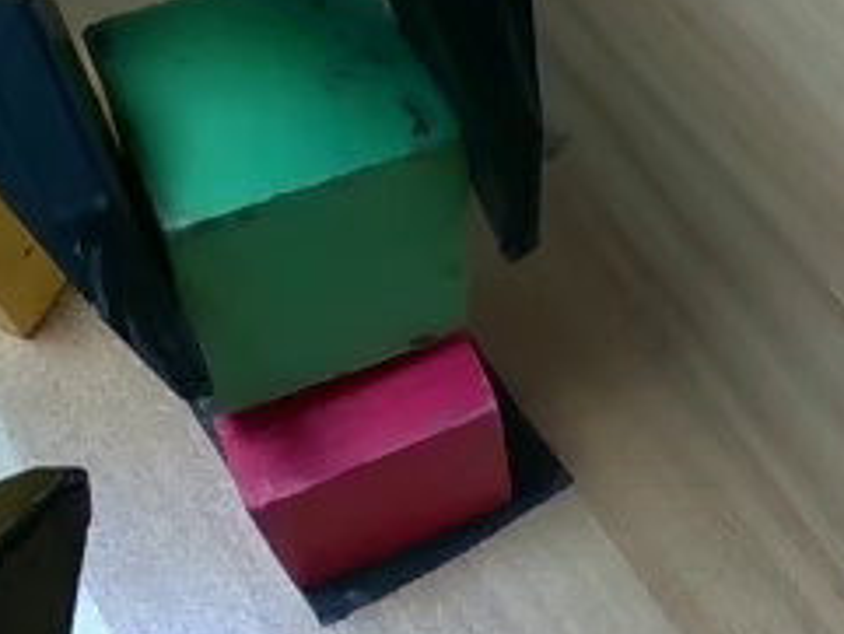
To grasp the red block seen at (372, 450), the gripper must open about 3.9 cm.
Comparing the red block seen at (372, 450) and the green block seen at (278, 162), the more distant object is the red block.
